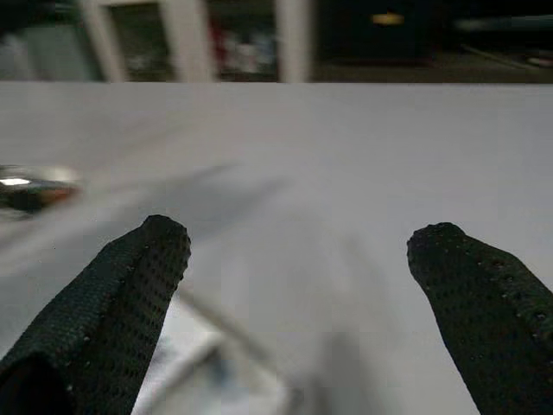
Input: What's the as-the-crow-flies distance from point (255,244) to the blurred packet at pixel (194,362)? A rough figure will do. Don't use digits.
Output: three inches
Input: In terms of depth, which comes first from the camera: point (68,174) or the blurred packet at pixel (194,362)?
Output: the blurred packet at pixel (194,362)
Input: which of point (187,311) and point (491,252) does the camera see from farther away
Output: point (187,311)
